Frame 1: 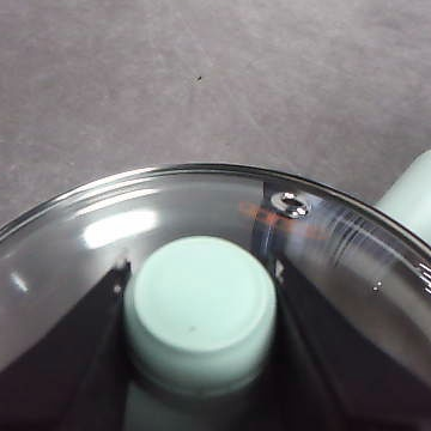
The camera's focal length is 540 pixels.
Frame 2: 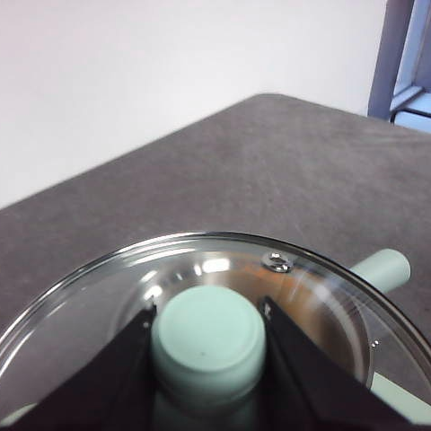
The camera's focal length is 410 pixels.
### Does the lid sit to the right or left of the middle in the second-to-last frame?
Left

